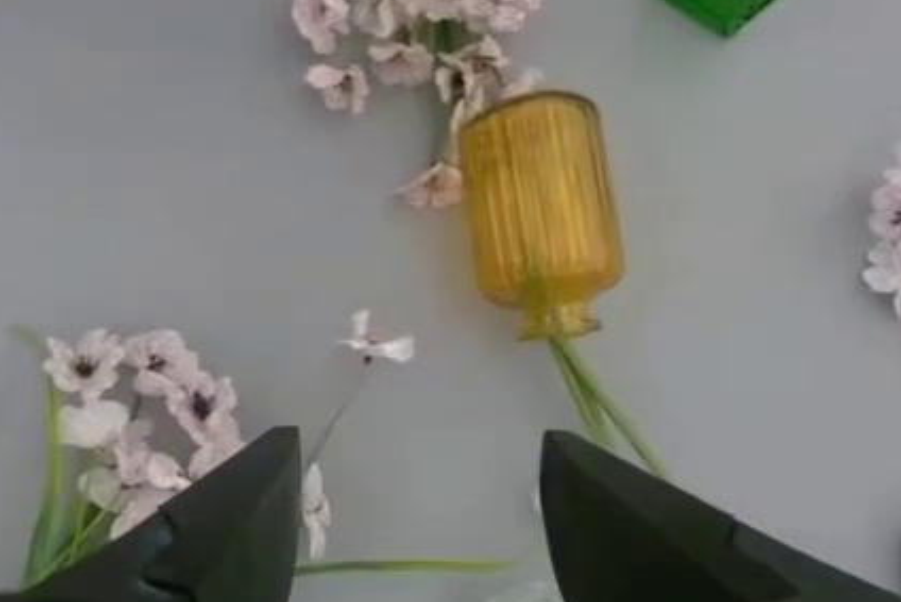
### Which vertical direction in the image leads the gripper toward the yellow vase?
up

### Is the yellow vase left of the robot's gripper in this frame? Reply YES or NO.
NO

